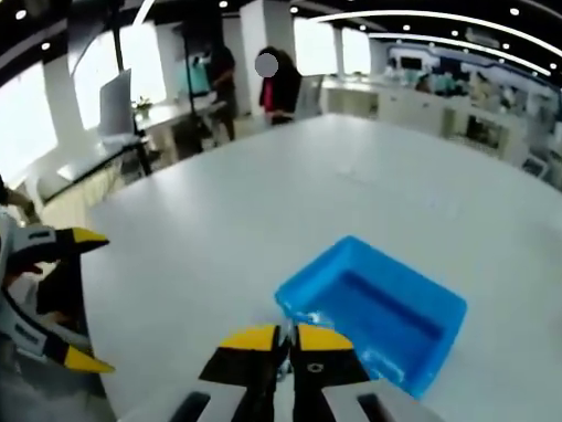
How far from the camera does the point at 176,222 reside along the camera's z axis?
0.428m

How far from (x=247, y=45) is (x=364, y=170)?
3.794 m

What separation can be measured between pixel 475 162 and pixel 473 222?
40.1cm

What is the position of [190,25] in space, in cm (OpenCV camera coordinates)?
(-64.1, -129.4, 117.0)

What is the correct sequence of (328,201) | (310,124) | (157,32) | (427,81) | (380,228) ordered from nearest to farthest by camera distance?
(380,228), (328,201), (310,124), (157,32), (427,81)

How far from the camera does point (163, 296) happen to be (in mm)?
282

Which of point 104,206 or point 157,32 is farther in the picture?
point 157,32

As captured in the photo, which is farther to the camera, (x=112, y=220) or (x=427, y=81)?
(x=427, y=81)

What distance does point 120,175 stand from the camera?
160.5 cm

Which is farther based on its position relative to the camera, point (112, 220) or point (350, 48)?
point (350, 48)

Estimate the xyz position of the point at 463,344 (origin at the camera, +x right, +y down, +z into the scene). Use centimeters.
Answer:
(21.0, 15.5, 17.6)

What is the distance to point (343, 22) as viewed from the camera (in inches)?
156.31

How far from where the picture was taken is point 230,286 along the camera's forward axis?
11.64 inches

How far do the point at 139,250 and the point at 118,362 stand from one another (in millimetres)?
218

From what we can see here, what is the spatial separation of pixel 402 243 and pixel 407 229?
0.041m

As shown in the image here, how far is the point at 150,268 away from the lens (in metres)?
0.326

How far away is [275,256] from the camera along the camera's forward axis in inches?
13.21

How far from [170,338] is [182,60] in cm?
182.2

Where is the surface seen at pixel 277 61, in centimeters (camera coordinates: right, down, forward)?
(-3.1, -119.4, 159.8)

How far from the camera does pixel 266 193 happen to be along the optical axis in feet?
1.599

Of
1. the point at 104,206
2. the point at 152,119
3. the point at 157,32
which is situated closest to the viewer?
the point at 104,206

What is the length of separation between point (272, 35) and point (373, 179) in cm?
362.2

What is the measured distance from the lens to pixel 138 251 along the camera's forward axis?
36.2 cm
